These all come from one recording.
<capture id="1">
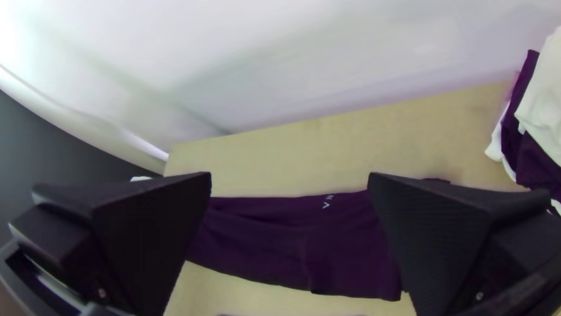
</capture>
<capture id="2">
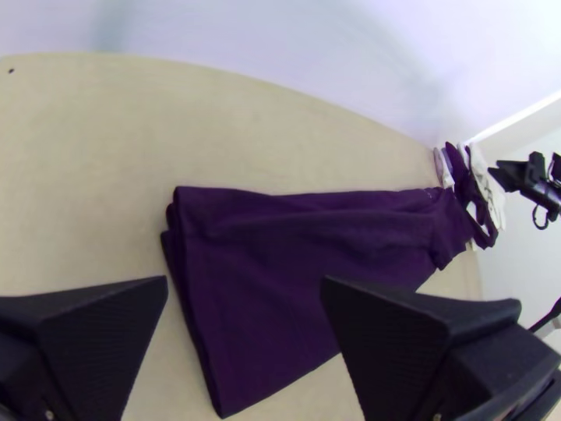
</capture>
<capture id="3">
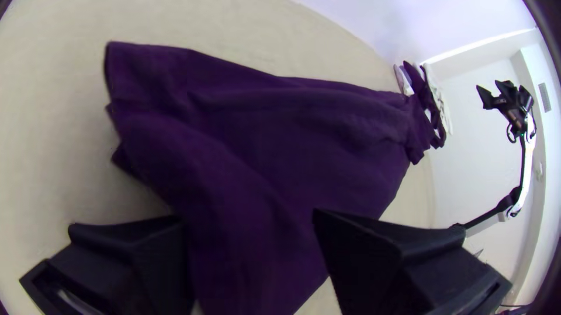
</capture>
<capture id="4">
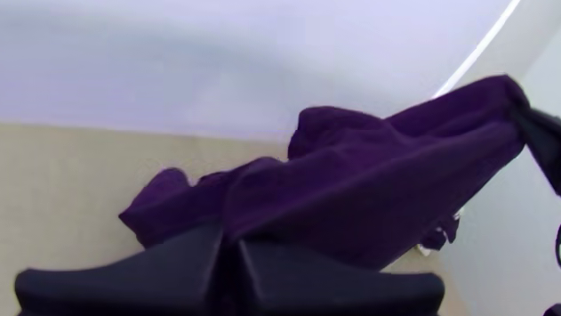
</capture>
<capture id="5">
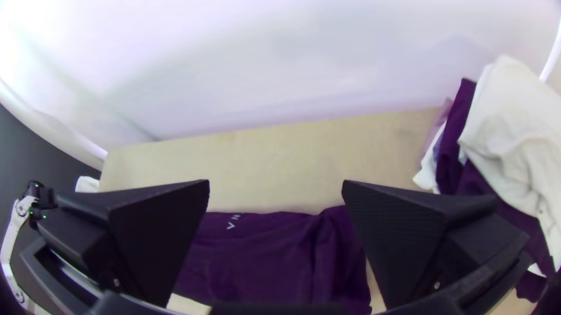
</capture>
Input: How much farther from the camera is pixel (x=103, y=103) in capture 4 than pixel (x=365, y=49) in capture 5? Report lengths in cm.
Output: 19.8 cm.
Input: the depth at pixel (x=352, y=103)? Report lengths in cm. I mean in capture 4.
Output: Around 82.2 cm.
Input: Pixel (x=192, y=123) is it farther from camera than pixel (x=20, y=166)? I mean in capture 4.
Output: Yes.
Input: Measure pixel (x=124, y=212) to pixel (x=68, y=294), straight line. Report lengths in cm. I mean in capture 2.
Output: Around 14.8 cm.
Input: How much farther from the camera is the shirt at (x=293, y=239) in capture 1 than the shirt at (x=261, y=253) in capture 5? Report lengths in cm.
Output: 15.5 cm.
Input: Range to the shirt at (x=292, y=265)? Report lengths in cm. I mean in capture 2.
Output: Around 25.8 cm.
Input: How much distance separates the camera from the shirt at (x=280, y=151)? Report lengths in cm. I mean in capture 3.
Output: Around 14.3 cm.
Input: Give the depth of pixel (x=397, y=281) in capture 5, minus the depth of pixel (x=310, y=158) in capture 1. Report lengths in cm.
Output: -39.3 cm.
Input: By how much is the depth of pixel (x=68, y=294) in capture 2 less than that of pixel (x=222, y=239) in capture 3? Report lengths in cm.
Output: 5.1 cm.
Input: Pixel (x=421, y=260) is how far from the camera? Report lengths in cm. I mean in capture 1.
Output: Around 6.6 cm.
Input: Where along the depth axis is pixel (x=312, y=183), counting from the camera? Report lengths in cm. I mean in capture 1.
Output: Around 43.3 cm.
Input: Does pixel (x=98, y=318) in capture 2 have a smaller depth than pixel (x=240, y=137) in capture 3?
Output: Yes.
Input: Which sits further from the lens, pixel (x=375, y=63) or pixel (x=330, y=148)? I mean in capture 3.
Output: Pixel (x=375, y=63).
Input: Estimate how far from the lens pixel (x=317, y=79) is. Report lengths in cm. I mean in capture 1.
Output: Around 48.8 cm.
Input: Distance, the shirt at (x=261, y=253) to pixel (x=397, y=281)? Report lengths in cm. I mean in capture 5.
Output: Around 21.8 cm.
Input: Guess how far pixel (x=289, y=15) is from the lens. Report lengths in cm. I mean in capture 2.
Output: Around 31.9 cm.
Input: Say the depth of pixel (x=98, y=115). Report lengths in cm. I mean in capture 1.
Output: Around 84.5 cm.
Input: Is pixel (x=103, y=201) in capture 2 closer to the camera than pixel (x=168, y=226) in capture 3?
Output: No.
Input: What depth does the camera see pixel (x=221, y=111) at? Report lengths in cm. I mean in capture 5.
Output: Around 47.5 cm.
